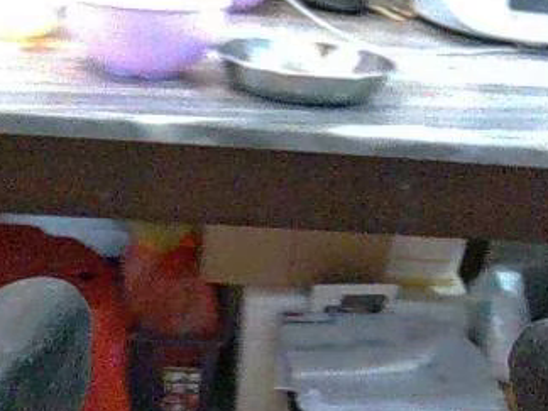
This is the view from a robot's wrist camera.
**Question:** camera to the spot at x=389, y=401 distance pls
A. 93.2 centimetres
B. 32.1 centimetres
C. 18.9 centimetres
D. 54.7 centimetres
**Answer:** A. 93.2 centimetres

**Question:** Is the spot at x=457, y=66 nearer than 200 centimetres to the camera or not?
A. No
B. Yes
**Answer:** B. Yes

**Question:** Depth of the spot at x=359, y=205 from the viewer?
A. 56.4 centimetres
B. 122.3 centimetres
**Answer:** A. 56.4 centimetres

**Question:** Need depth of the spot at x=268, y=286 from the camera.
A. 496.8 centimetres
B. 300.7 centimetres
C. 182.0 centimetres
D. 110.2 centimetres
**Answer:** D. 110.2 centimetres

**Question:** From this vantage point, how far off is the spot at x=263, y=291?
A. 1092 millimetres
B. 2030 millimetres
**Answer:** A. 1092 millimetres

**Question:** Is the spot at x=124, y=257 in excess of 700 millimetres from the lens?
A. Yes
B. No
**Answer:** A. Yes

